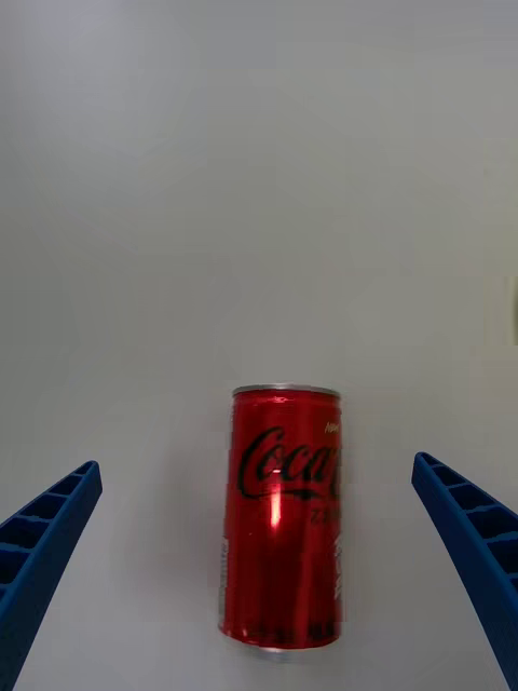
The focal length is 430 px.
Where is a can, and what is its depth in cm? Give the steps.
Pixel: (283, 518)
Opposite edges: (280, 648), (286, 388)
Apparent span = sqrt((286 - 280)**2 + (648 - 388)**2) = 260 px
Actual span ~ 9.7 cm
Distance from the camera = focal length * actual span / apparent span = 430 * 9.7 / 260 = 16.0 cm
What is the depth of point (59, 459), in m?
0.211
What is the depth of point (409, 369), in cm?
24.6
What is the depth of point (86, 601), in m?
0.196
